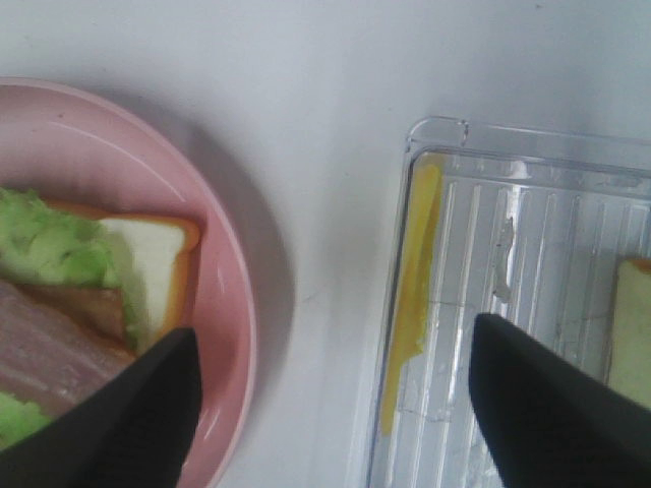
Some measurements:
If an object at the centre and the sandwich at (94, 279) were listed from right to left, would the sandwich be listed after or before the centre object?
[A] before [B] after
B

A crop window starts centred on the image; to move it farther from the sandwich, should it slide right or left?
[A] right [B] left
A

